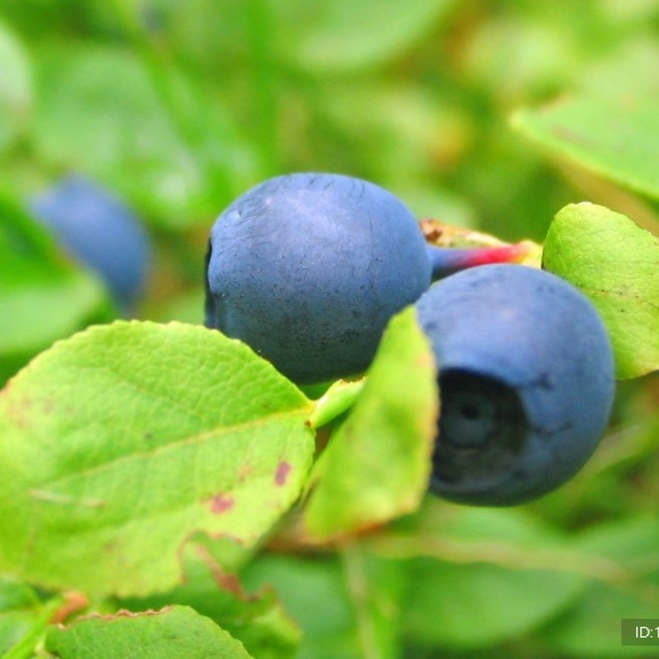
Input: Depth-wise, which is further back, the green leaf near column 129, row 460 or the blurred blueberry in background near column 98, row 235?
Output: That would be the blurred blueberry in background.
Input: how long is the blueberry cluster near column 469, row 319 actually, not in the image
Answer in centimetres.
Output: I make the blueberry cluster near column 469, row 319 about 1.5 cm.
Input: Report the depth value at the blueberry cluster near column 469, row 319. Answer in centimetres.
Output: 5.1 cm.
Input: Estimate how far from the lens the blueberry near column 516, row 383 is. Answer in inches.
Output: The blueberry near column 516, row 383 sits about 2.0 in away.
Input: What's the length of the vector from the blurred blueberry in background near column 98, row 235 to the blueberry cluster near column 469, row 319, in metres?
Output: roughly 0.054 m
